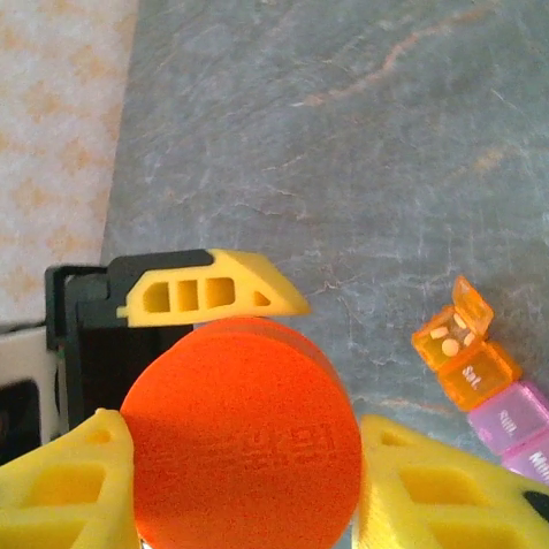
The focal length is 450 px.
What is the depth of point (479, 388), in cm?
26.6
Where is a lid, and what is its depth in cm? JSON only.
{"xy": [470, 302], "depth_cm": 25.2}
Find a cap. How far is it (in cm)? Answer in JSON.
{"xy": [243, 443], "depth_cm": 8.2}
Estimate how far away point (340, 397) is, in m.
0.081
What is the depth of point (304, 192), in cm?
40.0
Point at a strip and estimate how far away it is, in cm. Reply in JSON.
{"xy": [502, 391], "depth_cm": 25.8}
